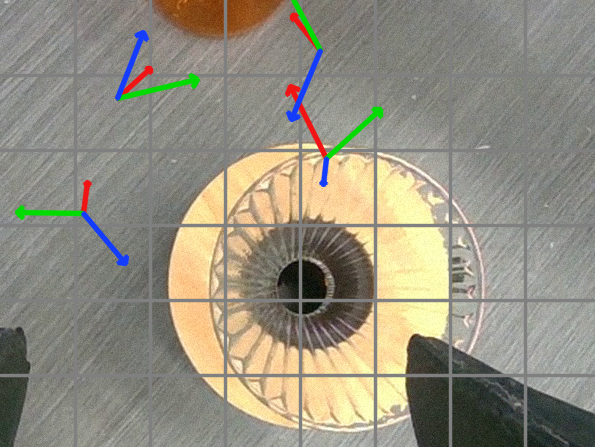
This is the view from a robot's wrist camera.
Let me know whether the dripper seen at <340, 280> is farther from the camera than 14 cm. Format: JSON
{"estimate": true}

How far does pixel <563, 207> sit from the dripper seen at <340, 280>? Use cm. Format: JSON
{"estimate_cm": 19.1}

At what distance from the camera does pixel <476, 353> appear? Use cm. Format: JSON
{"estimate_cm": 38.4}

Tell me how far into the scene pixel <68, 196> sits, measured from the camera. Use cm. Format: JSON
{"estimate_cm": 35.3}

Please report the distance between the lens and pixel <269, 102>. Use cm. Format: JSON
{"estimate_cm": 38.5}

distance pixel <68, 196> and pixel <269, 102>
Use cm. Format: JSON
{"estimate_cm": 12.7}

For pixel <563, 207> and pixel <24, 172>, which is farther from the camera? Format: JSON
{"estimate": "pixel <563, 207>"}

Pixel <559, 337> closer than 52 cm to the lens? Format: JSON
{"estimate": true}

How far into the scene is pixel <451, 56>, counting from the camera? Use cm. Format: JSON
{"estimate_cm": 41.2}

